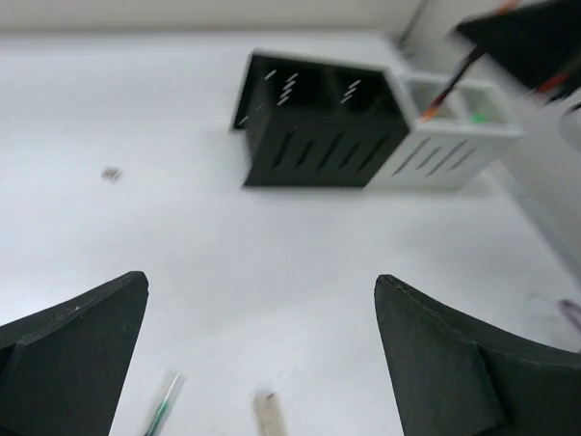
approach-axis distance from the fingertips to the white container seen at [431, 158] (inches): 13
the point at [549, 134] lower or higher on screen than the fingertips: higher
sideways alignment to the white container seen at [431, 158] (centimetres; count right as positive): +22
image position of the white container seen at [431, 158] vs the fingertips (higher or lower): higher
